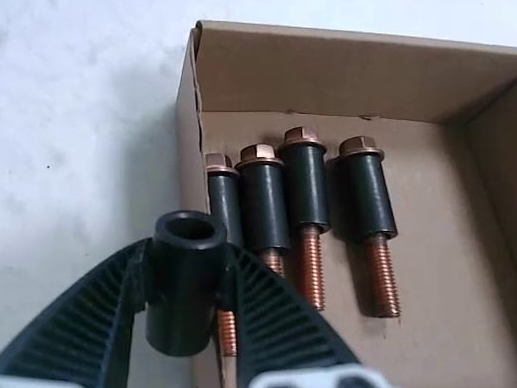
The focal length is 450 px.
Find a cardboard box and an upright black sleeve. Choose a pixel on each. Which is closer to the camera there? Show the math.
Cardboard box: at (326, 65), depth ~ 19.0 cm
Upright black sleeve: at (182, 275), depth ~ 11.8 cm
Compare the depths: 11.8 < 19.0
Closer to the camera: upright black sleeve
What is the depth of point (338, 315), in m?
0.184
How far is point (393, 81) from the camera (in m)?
0.202
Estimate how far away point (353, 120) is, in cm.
22.6
